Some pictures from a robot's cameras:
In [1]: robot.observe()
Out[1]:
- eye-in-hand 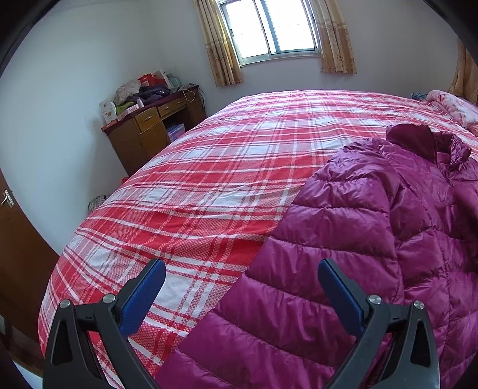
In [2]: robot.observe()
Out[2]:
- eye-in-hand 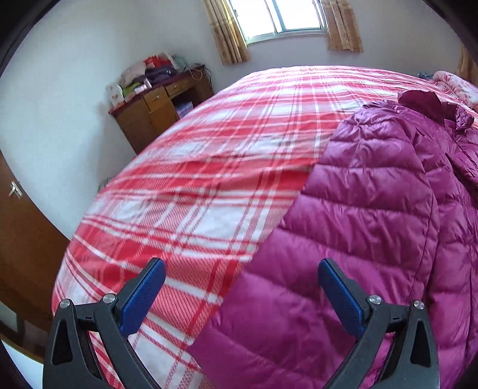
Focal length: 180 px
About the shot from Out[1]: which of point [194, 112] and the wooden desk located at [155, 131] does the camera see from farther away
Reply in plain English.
Point [194, 112] is the farther one.
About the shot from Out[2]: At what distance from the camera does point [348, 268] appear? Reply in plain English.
11.6 centimeters or so.
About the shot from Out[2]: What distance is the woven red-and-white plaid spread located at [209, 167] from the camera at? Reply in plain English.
Roughly 28.3 centimeters.
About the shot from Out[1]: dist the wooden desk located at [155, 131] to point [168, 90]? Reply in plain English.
~63.7 centimeters
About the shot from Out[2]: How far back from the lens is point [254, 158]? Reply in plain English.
Its depth is about 27.0 centimeters.
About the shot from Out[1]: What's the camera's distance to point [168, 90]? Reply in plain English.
Close to 173.8 centimeters.
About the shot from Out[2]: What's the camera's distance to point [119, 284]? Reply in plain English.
It's roughly 16.2 centimeters from the lens.
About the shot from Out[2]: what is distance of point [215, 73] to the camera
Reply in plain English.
About 196.0 centimeters from the camera.
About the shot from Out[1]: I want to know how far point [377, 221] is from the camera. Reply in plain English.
Close to 12.8 centimeters.
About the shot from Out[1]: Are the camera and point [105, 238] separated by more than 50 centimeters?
no
